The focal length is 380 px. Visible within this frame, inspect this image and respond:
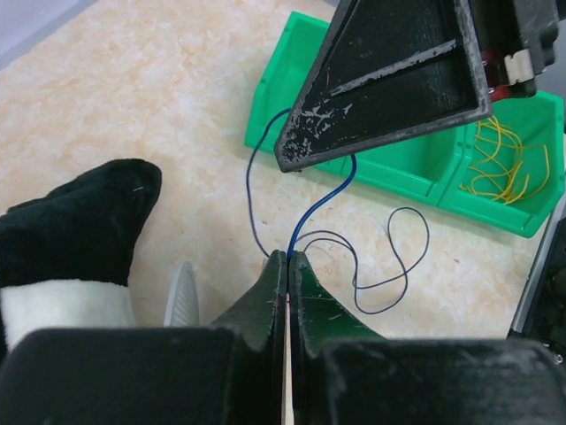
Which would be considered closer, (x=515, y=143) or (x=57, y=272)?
(x=57, y=272)

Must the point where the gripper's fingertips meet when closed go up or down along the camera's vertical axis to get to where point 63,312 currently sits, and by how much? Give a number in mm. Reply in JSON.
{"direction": "down", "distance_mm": 46}

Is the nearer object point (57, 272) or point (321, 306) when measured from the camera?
point (321, 306)

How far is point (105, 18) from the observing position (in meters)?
0.555

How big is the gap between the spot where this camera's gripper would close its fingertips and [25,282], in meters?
0.192

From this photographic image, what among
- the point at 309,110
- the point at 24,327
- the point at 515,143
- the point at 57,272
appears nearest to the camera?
the point at 309,110

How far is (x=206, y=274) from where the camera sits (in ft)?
1.384

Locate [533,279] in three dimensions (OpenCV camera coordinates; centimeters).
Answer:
(30.6, 8.2, 45.7)

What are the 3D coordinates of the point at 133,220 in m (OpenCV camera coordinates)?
(-0.136, 0.007, 0.350)

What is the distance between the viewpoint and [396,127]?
13.7 cm

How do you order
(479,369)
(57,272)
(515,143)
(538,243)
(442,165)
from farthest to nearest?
(515,143) > (538,243) > (442,165) > (57,272) > (479,369)

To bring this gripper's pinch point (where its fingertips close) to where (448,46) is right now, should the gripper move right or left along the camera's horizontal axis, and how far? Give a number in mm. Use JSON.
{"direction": "right", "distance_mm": 51}

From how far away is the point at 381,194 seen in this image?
48.4 cm

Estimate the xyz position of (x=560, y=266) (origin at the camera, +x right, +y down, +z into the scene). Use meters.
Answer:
(0.337, 0.066, 0.453)

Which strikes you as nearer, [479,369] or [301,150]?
[479,369]

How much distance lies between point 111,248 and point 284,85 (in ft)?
1.088

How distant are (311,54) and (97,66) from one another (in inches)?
11.46

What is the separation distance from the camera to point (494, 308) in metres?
0.438

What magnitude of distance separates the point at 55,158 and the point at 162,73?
17.8 centimetres

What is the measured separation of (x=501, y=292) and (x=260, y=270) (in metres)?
0.288

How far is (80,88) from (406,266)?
0.472 m

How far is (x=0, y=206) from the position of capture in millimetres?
428

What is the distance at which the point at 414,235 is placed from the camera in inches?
18.33

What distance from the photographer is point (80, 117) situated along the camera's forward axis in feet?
1.588

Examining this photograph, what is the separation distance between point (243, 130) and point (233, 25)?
0.191m

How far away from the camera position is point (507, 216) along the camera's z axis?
0.443 metres

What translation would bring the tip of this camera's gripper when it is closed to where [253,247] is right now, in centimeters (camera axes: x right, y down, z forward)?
(-3.7, 2.1, 29.0)
